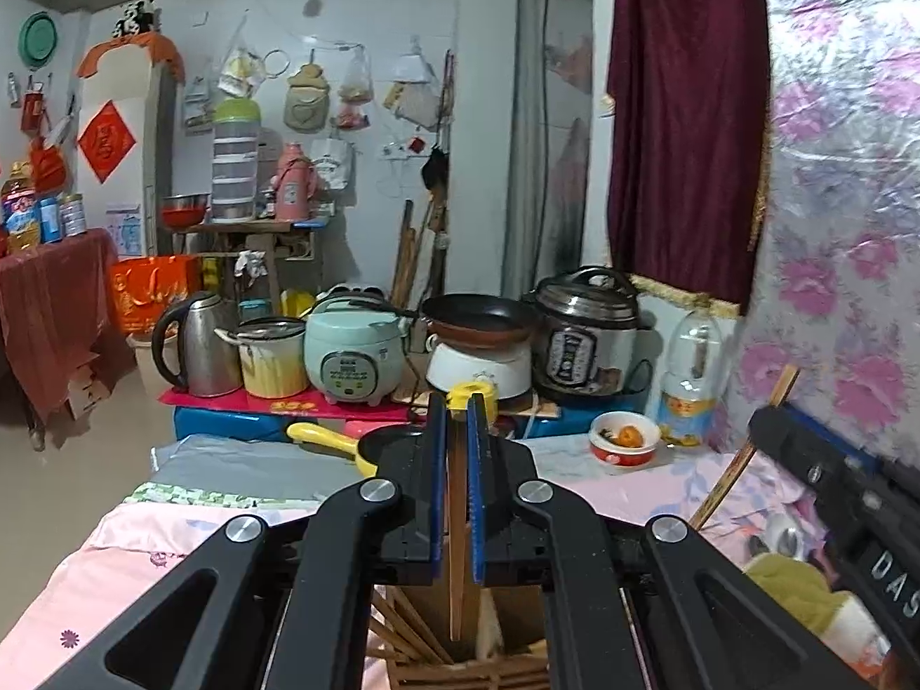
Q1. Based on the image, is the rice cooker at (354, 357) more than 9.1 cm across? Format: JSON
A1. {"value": true}

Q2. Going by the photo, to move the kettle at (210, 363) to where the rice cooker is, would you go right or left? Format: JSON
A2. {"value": "right"}

